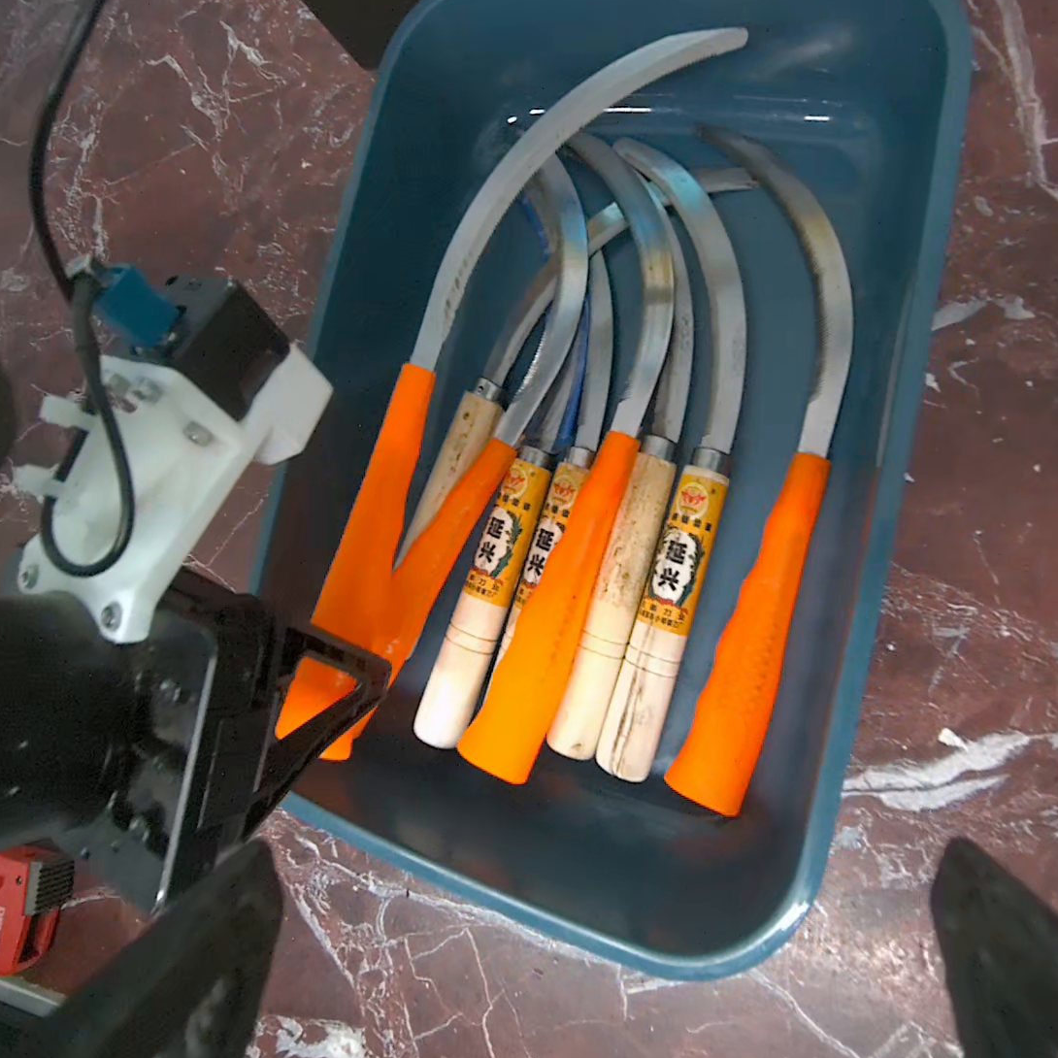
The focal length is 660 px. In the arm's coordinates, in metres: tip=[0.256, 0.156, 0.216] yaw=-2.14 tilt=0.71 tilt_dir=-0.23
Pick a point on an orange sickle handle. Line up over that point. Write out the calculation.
Orange sickle handle: pixel (381, 491)
Going straight down, the gripper lands at: (731, 727)
Error right in the picture ≈ -0.142 m
Error up in the picture ≈ 0.091 m
Picture right, in the arm's axes = (cos(yaw), sin(yaw)) = (cos(-2.14), sin(-2.14)) = (-0.539, -0.842)
Picture up, in the arm's axes = (-sin(yaw), cos(yaw)) = (0.842, -0.539)
Move = error right × picture right + error up × picture up = -0.142 × (-0.539, -0.842) + 0.091 × (0.842, -0.539) = (0.153, 0.071) m
Target = tip + move = (0.256, 0.156) + (0.153, 0.071) = (0.409, 0.227) m
Distance to move = √(0.153² + 0.071²) = 0.169 m
Lined up before the move (within 0.02 m)? 0.169 ≥ 0.02, so no
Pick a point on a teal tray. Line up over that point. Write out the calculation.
Teal tray: pixel (937, 229)
Going straight down, the gripper lands at: (731, 727)
Error right in the picture ≈ 0.080 m
Error up in the picture ≈ 0.160 m
Picture right, in the arm's axes = (cos(yaw), sin(yaw)) = (cos(-2.14), sin(-2.14)) = (-0.539, -0.842)
Picture up, in the arm's axes = (-sin(yaw), cos(yaw)) = (0.842, -0.539)
Move = error right × picture right + error up × picture up = 0.080 × (-0.539, -0.842) + 0.160 × (0.842, -0.539) = (0.092, -0.154) m
Target = tip + move = (0.256, 0.156) + (0.092, -0.154) = (0.348, 0.002) m
Distance to move = √(0.092² + (-0.154)²) = 0.179 m
Lined up before the move (within 0.02 m)? 0.179 ≥ 0.02, so no
